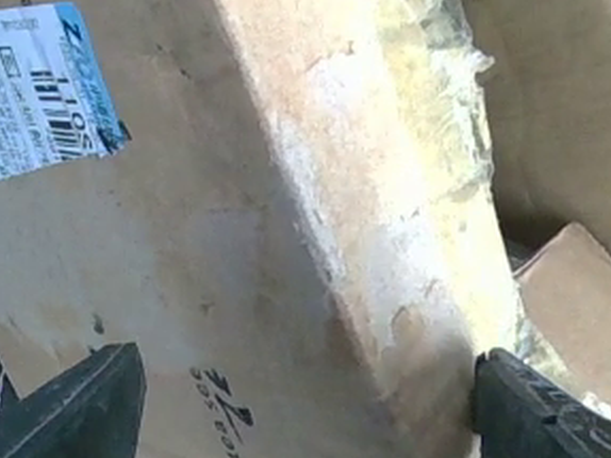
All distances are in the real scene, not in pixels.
From pixel (81,427) to pixel (431,150) it is 2.6 in.
From pixel (326,79) to pixel (209,218) it is 1.2 in.
From pixel (441,173) to pixel (273,324) it is 1.5 in.
